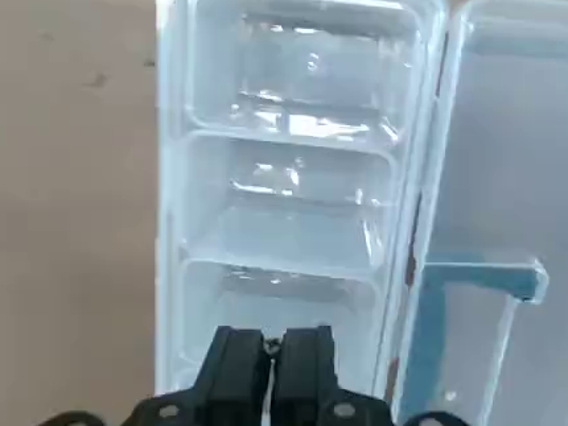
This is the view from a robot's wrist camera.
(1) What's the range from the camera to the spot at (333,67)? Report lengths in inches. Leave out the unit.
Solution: 11
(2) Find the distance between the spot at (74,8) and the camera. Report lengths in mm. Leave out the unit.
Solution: 290
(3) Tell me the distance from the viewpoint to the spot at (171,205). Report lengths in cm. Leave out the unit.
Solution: 22
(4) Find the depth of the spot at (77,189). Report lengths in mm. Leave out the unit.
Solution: 323
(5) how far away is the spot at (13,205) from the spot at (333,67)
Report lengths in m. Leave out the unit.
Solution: 0.22
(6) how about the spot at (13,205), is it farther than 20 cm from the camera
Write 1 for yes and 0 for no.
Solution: 1
